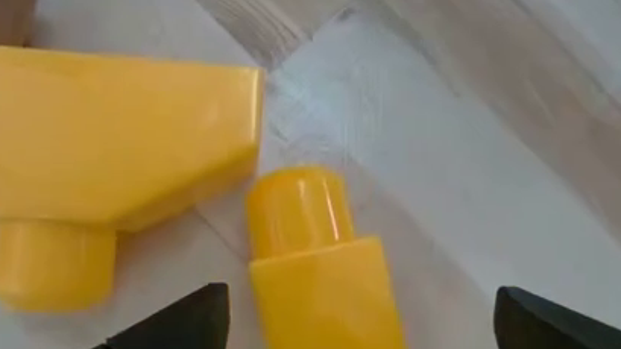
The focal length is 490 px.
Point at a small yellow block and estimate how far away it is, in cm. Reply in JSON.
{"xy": [325, 298], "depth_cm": 11.2}
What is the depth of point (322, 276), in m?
0.112
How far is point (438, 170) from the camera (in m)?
0.153
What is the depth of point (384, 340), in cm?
11.2
